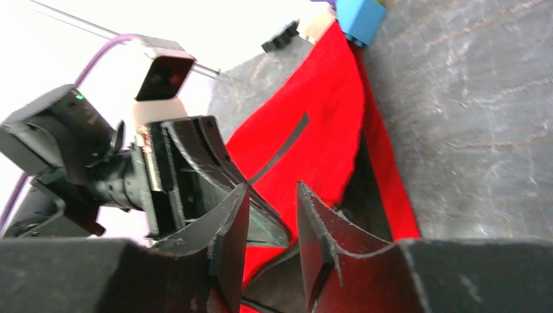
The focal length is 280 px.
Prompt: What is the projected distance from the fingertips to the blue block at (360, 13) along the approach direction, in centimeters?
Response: Ignoring sideways offset, the blue block at (360, 13) is ahead of the fingertips along the gripper's pointing direction by 20.4 cm.

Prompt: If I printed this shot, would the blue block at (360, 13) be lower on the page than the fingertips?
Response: No.

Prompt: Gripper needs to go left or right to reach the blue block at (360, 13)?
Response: To center on the blue block at (360, 13), the arm must translate right.

